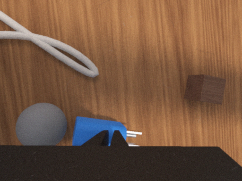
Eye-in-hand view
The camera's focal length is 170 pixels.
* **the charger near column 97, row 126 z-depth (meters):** 0.150
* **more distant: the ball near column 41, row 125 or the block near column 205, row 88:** block
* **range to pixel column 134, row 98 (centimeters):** 19.0
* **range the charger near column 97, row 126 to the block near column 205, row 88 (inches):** 4.6
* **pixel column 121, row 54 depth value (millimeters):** 183
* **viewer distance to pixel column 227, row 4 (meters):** 0.214
